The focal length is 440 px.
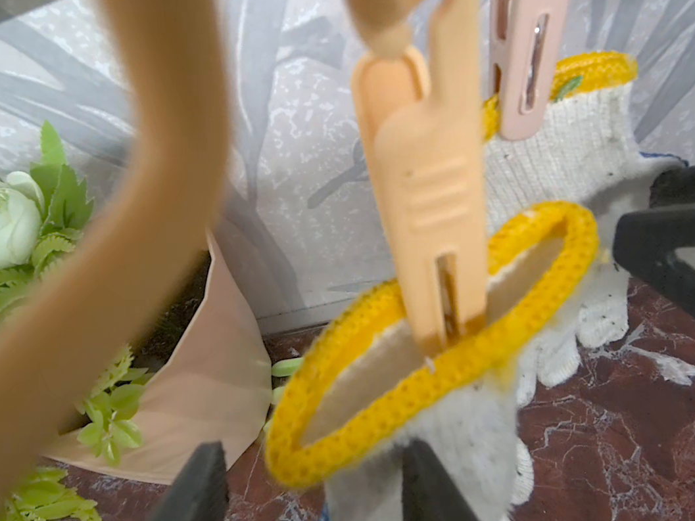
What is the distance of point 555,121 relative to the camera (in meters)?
0.136

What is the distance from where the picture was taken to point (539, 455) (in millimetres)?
372

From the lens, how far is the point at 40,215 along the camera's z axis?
20.4cm

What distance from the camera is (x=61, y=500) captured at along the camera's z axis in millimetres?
233

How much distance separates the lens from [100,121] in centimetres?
32.3

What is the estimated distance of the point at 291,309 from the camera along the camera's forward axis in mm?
524

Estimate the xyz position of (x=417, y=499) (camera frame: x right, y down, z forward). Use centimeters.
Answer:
(1.2, 3.9, 8.4)

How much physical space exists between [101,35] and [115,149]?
9.2cm

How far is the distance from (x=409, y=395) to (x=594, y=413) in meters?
0.349

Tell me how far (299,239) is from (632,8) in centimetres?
31.6

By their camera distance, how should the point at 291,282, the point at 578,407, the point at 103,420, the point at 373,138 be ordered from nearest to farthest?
the point at 373,138, the point at 103,420, the point at 578,407, the point at 291,282

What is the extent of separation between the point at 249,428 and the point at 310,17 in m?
0.326

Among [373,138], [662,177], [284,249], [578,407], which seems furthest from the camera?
[284,249]

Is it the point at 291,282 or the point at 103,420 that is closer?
the point at 103,420

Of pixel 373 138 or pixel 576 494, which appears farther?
pixel 576 494

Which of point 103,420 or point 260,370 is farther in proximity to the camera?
point 260,370

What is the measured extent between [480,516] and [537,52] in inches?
4.17

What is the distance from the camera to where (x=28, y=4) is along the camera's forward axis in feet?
0.838

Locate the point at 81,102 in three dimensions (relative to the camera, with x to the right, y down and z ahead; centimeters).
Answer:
(-20.1, -11.2, 30.9)

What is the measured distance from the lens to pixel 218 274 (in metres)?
0.320

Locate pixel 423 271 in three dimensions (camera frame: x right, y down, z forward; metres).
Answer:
(0.015, 0.002, 0.091)

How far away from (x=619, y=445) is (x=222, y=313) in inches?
12.25

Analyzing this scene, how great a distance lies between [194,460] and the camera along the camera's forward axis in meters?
0.089
